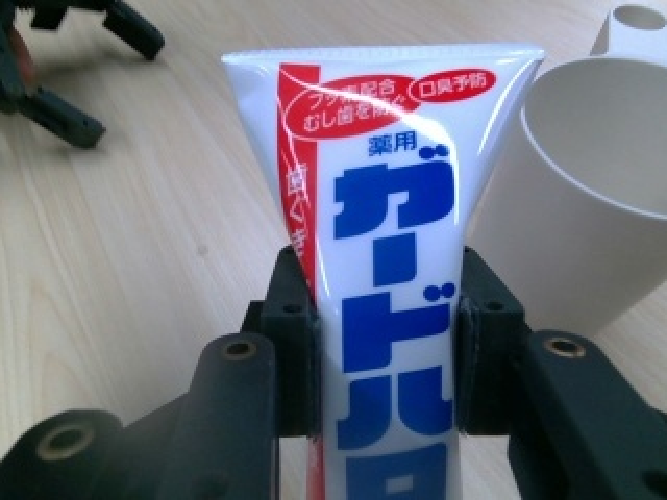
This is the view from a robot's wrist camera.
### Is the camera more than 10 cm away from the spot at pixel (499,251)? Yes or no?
yes

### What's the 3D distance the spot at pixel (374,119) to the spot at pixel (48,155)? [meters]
0.277 m or so.

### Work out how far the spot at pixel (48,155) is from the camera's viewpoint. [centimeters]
27.9 cm.

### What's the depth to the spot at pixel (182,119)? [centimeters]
Estimated at 29.8 cm.

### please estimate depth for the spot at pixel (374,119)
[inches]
About 3.0 in.

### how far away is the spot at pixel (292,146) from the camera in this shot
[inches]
The depth is 3.0 in.

